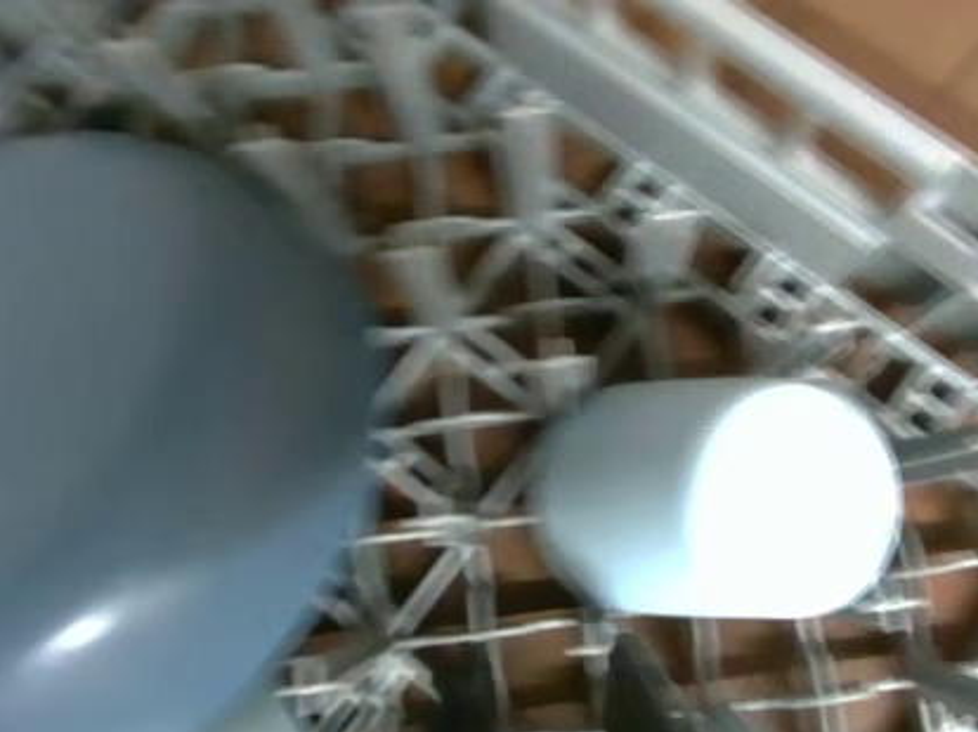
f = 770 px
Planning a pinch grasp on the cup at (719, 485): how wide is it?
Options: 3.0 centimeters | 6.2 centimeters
6.2 centimeters

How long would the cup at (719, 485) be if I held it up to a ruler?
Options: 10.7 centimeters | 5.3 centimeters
10.7 centimeters

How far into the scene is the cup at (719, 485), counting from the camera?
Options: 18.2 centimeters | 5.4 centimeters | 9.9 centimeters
18.2 centimeters

